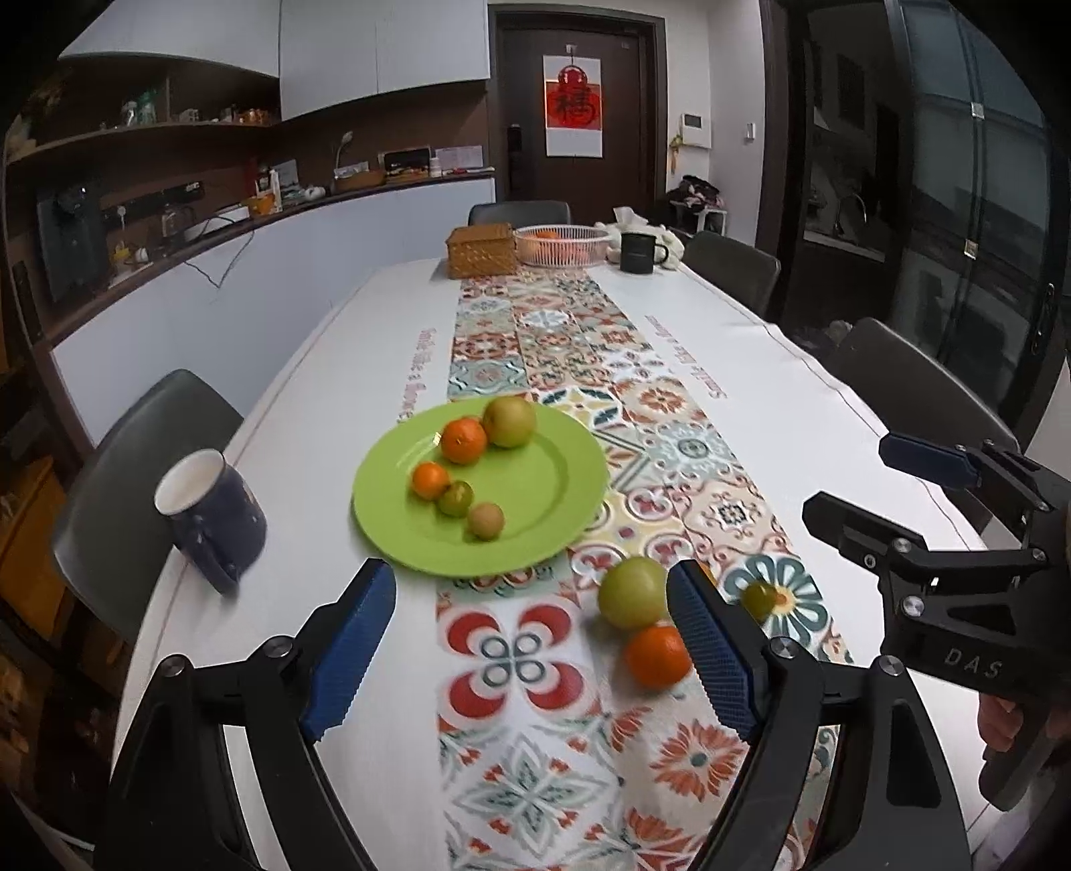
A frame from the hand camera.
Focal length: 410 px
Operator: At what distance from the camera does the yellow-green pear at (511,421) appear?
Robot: 36 cm.
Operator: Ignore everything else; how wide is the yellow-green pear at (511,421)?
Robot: 5 cm.
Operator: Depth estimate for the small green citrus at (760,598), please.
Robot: 23 cm.
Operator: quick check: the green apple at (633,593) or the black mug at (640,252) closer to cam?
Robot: The green apple.
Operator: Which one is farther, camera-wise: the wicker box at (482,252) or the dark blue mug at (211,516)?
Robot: The wicker box.
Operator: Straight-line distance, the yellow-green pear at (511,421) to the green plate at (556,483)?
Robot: 7 cm.
